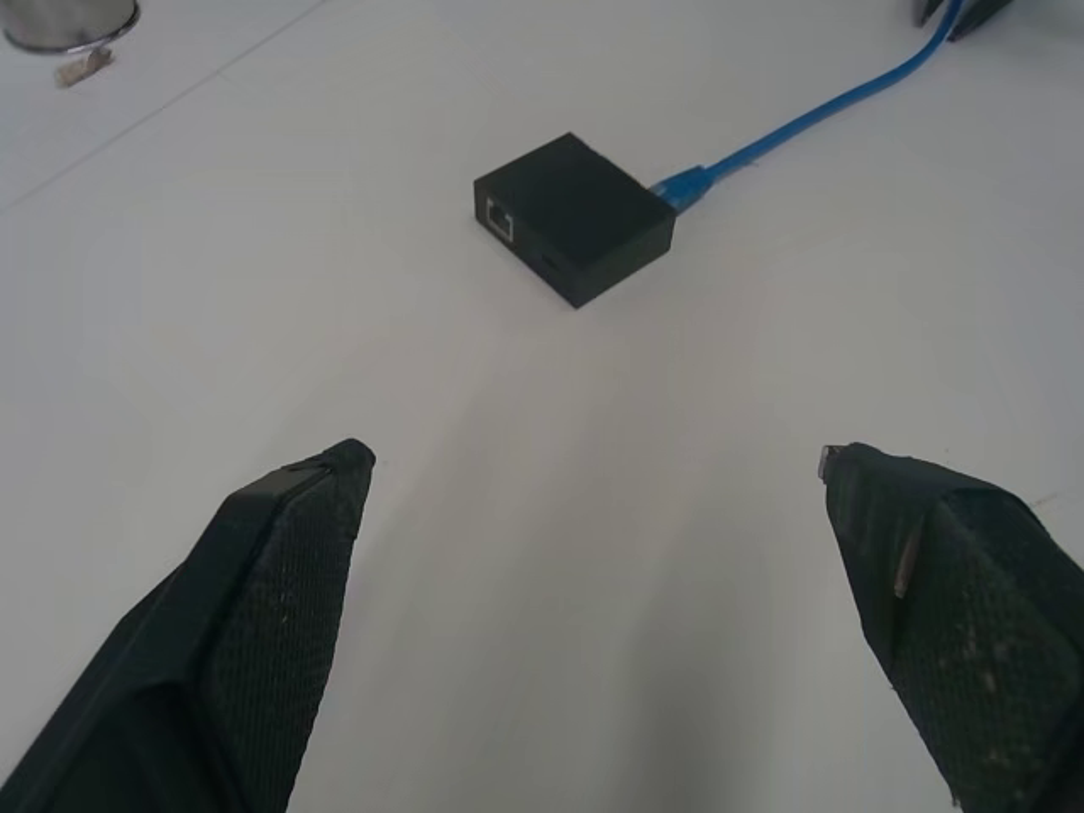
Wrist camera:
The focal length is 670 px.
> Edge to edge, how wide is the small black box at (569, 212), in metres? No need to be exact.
0.06 m.
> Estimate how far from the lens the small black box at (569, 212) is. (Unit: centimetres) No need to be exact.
22 cm.
